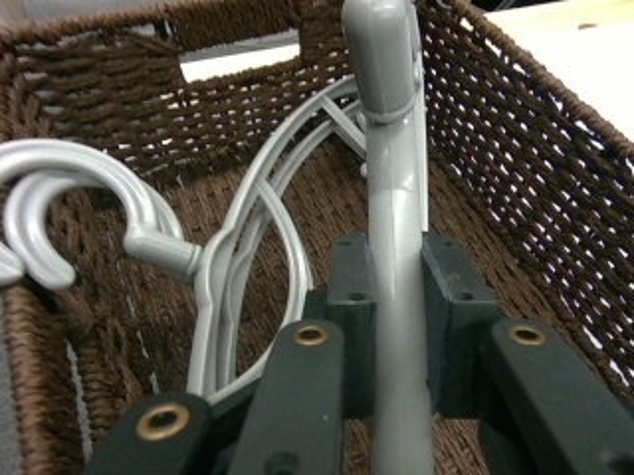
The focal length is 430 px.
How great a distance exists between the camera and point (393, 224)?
4.09 inches

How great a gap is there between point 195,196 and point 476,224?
203mm

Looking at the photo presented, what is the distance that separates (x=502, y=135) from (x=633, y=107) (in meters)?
0.247

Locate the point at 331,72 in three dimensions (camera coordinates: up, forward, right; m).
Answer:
(0.125, 0.322, 0.012)

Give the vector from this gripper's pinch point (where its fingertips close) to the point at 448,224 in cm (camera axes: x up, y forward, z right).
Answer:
(1.6, 19.4, 7.6)

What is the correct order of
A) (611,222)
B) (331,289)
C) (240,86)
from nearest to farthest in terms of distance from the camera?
(331,289)
(611,222)
(240,86)

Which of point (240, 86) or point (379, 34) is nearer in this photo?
point (379, 34)

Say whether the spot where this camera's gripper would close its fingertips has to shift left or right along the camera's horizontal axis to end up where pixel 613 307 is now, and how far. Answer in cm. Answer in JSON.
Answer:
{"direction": "right", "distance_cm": 14.8}

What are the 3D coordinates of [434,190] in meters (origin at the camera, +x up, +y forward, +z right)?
(0.036, 0.324, 0.091)

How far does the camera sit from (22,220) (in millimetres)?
152

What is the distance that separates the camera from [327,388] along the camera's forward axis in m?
0.059

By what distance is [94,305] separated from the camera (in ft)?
0.677

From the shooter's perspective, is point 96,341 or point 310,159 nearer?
point 96,341

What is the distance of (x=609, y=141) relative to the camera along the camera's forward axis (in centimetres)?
19.8

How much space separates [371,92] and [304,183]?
0.735 feet

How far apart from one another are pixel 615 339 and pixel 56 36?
1.133 feet

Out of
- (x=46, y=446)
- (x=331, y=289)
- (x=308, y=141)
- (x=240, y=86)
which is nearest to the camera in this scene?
(x=331, y=289)

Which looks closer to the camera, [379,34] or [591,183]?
[379,34]

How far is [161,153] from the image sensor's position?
306mm

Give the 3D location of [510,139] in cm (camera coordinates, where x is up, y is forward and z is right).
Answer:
(6.2, 25.9, 12.1)

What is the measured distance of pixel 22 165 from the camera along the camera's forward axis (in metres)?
0.159

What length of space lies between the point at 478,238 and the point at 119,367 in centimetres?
23.4

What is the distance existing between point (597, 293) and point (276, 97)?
0.819 ft

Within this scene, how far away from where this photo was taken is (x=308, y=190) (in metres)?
0.320

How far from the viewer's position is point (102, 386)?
0.180 metres

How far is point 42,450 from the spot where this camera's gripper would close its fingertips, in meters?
0.109

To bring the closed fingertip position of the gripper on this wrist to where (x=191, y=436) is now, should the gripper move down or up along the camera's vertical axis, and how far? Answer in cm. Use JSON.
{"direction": "down", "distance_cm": 1.9}
